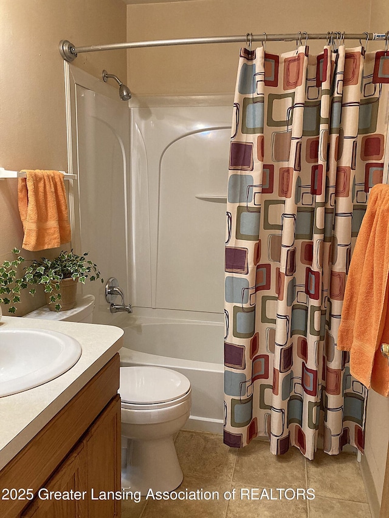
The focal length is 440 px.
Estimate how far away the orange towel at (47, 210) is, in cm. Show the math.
Edges: (39, 170), (47, 249)
Physical span ≈ 34.2 cm
Span in the image = √((47 - 39)² + (249 - 170)²) = 79 px
Distance = focal length × physical span / span in the image = 440 × 34.2 / 79 = 190.5 cm
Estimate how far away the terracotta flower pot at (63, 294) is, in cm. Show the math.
Edges: (63, 279), (63, 311)
Physical span ≈ 14.2 cm
Span in the image = 311 - 279 = 32 px
Distance = focal length × physical span / span in the image = 440 × 14.2 / 32 = 195.2 cm
